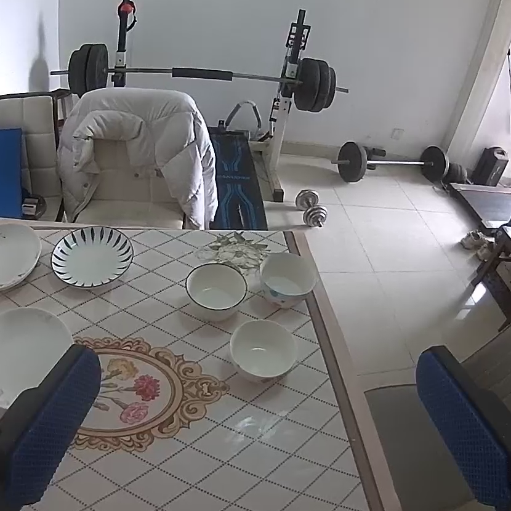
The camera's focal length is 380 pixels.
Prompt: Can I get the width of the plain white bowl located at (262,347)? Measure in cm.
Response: About 12.0 cm.

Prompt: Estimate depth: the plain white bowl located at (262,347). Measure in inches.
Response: About 26.1 in.

